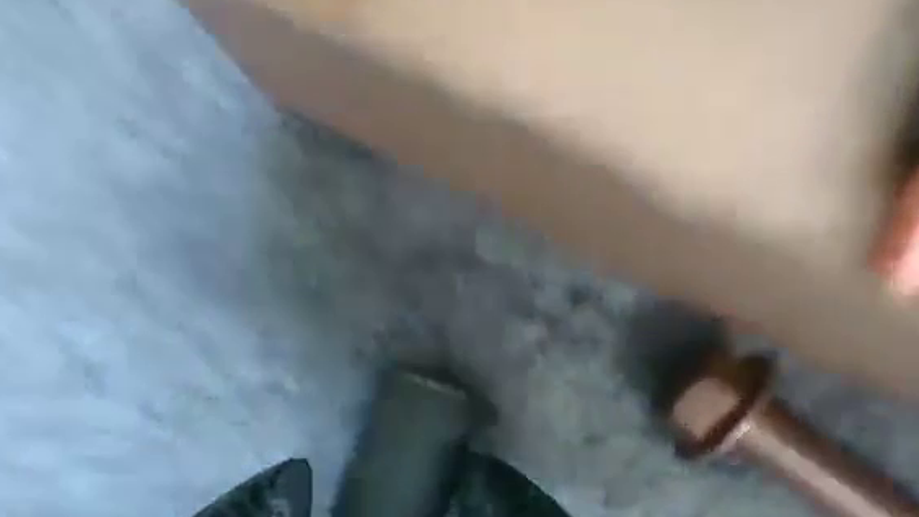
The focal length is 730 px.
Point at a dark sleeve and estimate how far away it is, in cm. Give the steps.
Position in the image: (401, 437)
Opposite edges: (350, 463), (450, 500)
Span in the image = √((450 - 350)² + (500 - 463)²) = 107 px
Physical span ≈ 1.9 cm
Depth = focal length · physical span / span in the image = 730 · 1.9 / 107 = 13.0 cm
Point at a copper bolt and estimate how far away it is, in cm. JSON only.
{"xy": [763, 431], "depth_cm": 11.8}
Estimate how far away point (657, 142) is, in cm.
12.9
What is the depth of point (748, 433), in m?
0.12
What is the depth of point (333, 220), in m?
0.14
